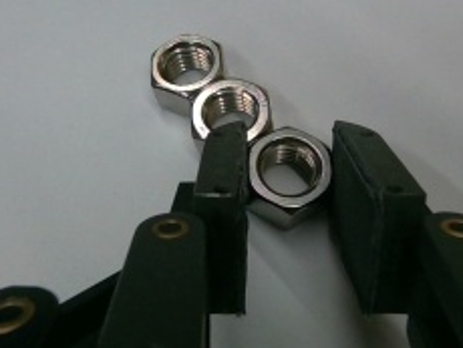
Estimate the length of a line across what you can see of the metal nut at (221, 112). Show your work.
Actual span ≈ 1.7 cm
Opposite edges: (192, 116), (268, 107)
Span in pixels = sqrt((268 - 192)^2 + (116 - 107)^2) = 77 px
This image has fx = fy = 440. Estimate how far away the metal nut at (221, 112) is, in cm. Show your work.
Depth = focal length * actual span / span in pixels = 440 * 1.7 / 77 = 9.7 cm
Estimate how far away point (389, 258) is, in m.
0.072
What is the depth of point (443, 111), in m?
0.118
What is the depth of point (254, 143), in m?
0.094
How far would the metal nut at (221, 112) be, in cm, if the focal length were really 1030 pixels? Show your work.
Depth = focal length * actual span / span in pixels = 1030 * 1.7 / 77 = 22.7 cm
